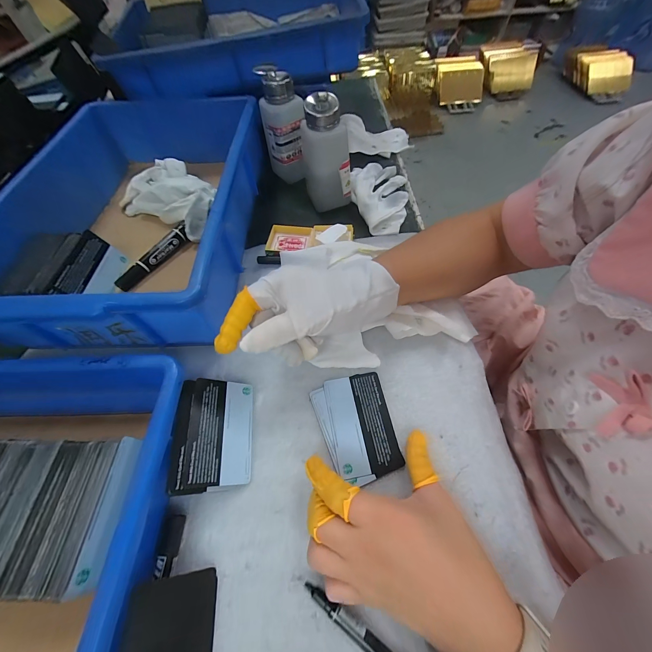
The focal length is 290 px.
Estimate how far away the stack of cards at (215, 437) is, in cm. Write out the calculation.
Opposite edges: (203, 378), (203, 493)
Real size ≈ 9.7 cm
Apparent size = 493 - 378 = 115 px
Depth = focal length × real size / apparent size = 290 × 9.7 / 115 = 24.5 cm
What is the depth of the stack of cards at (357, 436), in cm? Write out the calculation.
Opposite edges: (339, 378), (373, 480)
Real size ≈ 9.7 cm
Apparent size = √((373 - 339)² + (480 - 378)²) = 108 px
Depth = focal length × real size / apparent size = 290 × 9.7 / 108 = 26.0 cm
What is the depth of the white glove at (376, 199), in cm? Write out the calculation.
Opposite edges: (376, 162), (376, 236)
Real size ≈ 10.6 cm
Apparent size = 236 - 162 = 74 px
Depth = focal length × real size / apparent size = 290 × 10.6 / 74 = 41.5 cm
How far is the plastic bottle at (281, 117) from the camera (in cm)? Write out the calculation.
Opposite edges: (273, 65), (292, 183)
Real size ≈ 17.5 cm
Apparent size = √((292 - 273)² + (183 - 65)²) = 120 px
Depth = focal length × real size / apparent size = 290 × 17.5 / 120 = 42.3 cm
